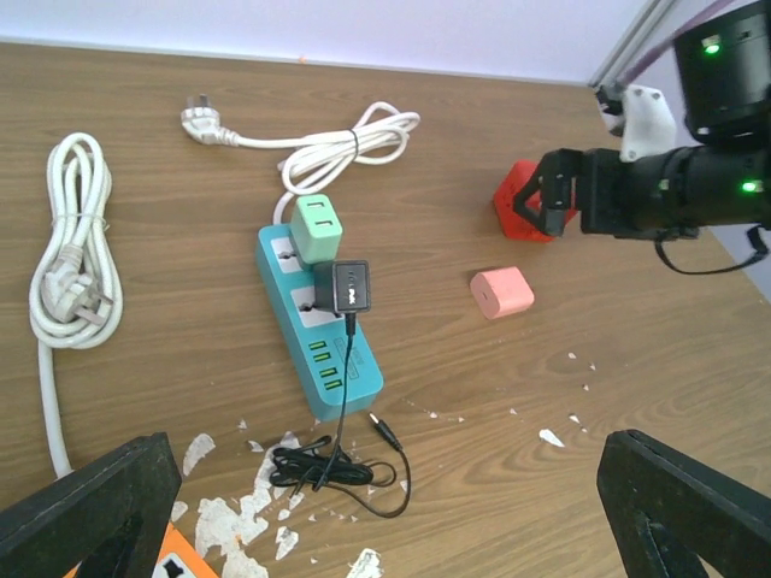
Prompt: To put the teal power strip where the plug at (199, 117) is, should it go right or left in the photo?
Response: left

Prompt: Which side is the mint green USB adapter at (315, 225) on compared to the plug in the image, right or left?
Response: right

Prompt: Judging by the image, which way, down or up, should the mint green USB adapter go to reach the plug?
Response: up

